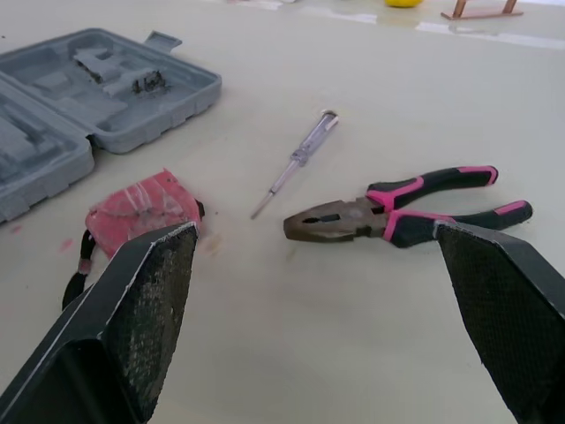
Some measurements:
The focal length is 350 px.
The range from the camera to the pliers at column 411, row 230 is 189 mm.
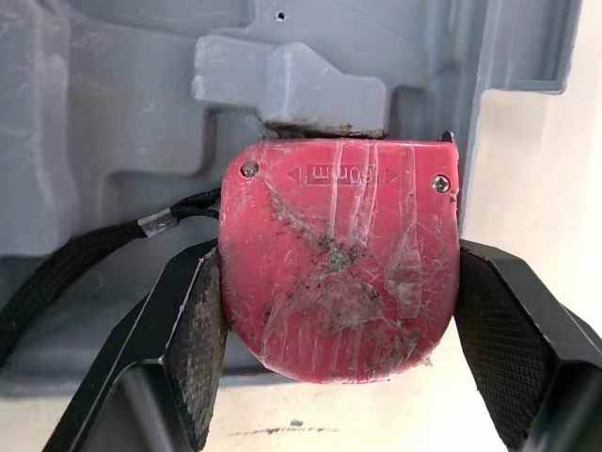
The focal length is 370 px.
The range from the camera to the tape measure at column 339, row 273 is 84 mm.
